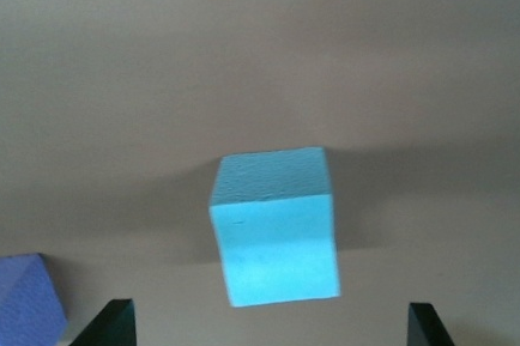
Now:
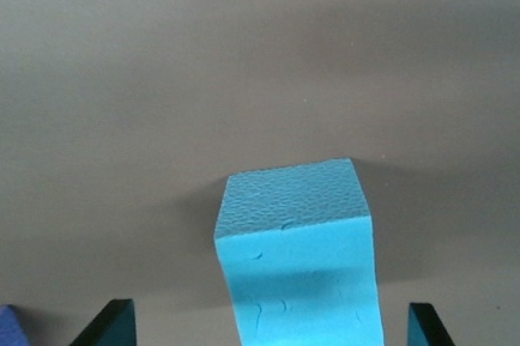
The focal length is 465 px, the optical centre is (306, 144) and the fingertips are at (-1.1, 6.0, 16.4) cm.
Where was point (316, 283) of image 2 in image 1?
[287, 244]
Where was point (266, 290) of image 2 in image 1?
[248, 248]
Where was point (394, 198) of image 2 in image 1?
[357, 180]
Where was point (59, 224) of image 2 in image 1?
[82, 189]
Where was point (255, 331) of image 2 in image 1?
[238, 279]
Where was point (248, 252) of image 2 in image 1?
[235, 217]
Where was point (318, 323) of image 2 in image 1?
[288, 276]
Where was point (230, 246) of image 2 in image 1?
[221, 212]
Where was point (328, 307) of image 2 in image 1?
[297, 264]
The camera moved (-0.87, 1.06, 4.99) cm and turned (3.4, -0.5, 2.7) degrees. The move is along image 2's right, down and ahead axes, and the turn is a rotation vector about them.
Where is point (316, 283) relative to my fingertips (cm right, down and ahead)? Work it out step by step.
Match in image 1: (287, 244)
Lens distortion: small
Without the rotation = (287, 244) rotated by (-3.4, 0.5, -2.7) degrees = (296, 274)
Disparity in x = 296 - 316 = -20 px
Pixels from centre = 296 - 306 = -10 px
Depth = (focal length × move right - pixels from centre × move ahead) / disparity = (465 × (-0.87) - (-10) × 4.99) / (-20) = (-404.55 - (-49.9)) / (-20) = -354.65 / (-20) = 17.7 cm
Right of the camera = (x - centre x) × depth / focal length = (316 - 306) × 17.7 / 465 = 0.4 cm
Down from the camera = (y - centre y) × depth / focal length = (283 - 144) × 17.7 / 465 = 5.3 cm
From the fingertips = (right, down, depth) - fingertips = (0.4, 5.3, 17.7) - (-1.1, 6.0, 16.4) = (1.5, -0.7, 1.3) cm
Between the fingers? maybe
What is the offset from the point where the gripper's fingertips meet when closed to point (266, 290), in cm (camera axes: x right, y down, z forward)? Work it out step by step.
Match in image 1: (248, 248)
Lens distortion: small
Without the rotation = (248, 248) rotated by (-3.4, 0.5, -2.7) degrees = (257, 280)
Disparity in y = 280 - 290 = -10 px
Pixels from centre = 280 - 144 = 136 px
Depth = (focal length × move down - pixels from centre × move ahead) / disparity = (465 × 1.06 - 136 × 4.99) / (-10) = (492.9 - 678.64) / (-10) = -185.74 / (-10) = 18.6 cm
Right of the camera = (x - centre x) × depth / focal length = (266 - 306) × 18.6 / 465 = -1.6 cm
Down from the camera = (y - centre y) × depth / focal length = (290 - 144) × 18.6 / 465 = 5.8 cm
From the fingertips = (right, down, depth) - fingertips = (-1.6, 5.8, 18.6) - (-1.1, 6.0, 16.4) = (-0.5, -0.2, 2.2) cm
Between the fingers? no
